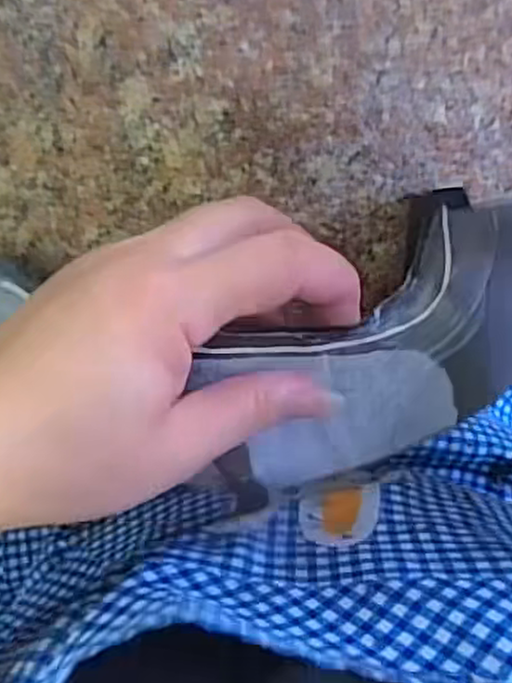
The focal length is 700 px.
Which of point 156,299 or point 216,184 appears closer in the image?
point 156,299

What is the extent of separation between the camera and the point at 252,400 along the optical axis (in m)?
0.209

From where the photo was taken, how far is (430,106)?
0.291 meters

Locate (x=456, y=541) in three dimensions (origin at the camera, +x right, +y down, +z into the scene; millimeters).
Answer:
(64, 64, 230)

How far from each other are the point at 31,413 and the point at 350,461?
12.7 centimetres

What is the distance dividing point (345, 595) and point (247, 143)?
7.12 inches

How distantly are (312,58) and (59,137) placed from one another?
0.362 ft

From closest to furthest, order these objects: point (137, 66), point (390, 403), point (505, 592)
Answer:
point (505, 592), point (390, 403), point (137, 66)

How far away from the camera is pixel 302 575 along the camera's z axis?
0.217 meters

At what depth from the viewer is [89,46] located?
11.28 inches

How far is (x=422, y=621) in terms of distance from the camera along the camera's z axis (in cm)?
19.1

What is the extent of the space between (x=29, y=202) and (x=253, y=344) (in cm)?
13.2

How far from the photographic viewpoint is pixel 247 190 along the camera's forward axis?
294 millimetres

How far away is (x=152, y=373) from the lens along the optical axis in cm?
17.7

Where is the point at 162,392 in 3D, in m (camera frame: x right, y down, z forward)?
(-0.025, 0.013, 0.182)

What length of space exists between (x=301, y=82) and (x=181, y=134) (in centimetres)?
5.4

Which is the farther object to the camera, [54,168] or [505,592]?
[54,168]

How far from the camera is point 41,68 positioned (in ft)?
0.941

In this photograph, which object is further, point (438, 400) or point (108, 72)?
point (108, 72)

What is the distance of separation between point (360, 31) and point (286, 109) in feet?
0.141

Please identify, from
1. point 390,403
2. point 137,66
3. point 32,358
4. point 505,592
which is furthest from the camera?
point 137,66

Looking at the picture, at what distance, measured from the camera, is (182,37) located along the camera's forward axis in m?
0.286

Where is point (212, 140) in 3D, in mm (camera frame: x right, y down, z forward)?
(-19, -84, 291)
